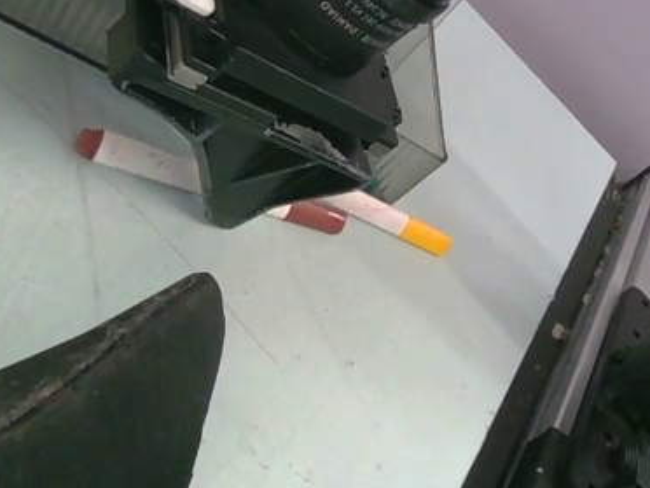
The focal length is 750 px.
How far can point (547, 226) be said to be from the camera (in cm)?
49.3

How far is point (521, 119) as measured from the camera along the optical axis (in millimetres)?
561

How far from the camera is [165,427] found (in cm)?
12.7

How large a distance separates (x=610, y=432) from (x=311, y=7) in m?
0.28

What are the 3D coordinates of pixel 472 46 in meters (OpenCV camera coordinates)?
(0.119, -0.159, 0.587)

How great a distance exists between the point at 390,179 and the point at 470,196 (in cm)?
9.7

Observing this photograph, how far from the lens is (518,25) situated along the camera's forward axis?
0.67 metres

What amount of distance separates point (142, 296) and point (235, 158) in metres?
0.06

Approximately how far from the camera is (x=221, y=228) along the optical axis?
12.87 inches

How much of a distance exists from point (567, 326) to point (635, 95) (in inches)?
11.96

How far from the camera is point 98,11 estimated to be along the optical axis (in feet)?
1.03

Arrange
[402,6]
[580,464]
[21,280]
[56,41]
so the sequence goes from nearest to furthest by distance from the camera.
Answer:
[402,6] < [21,280] < [56,41] < [580,464]

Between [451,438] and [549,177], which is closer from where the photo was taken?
[451,438]

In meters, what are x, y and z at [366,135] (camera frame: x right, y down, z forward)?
(0.015, -0.037, 0.258)

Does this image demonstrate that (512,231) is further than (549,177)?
No

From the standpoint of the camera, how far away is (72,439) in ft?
0.32

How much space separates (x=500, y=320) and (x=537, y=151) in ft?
0.63

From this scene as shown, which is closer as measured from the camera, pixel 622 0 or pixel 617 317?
pixel 617 317

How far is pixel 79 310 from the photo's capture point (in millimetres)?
273

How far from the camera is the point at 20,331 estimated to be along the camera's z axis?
25.8 centimetres

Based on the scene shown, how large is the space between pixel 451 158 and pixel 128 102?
0.691 ft

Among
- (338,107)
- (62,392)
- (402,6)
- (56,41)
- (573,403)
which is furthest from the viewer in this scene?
(573,403)

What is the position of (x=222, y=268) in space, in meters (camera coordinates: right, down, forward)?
(-0.040, 0.009, 0.318)
